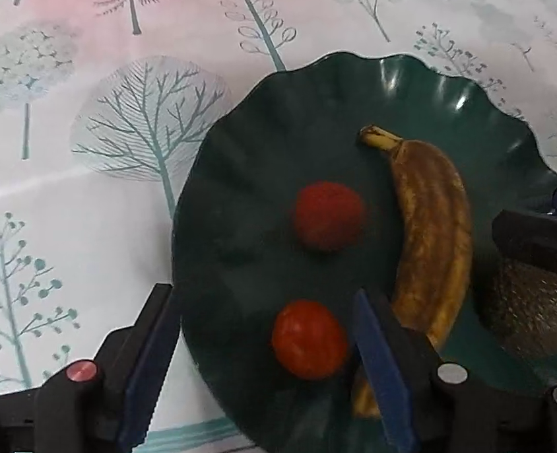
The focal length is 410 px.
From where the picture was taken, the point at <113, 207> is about 20.5 centimeters away.
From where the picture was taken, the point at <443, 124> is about 23.4 centimeters away.
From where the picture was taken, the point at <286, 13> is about 26.7 centimeters away.
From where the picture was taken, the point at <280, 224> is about 20.5 centimeters away.
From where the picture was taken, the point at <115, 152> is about 21.5 centimeters away.
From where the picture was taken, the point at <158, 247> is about 20.2 centimeters away.
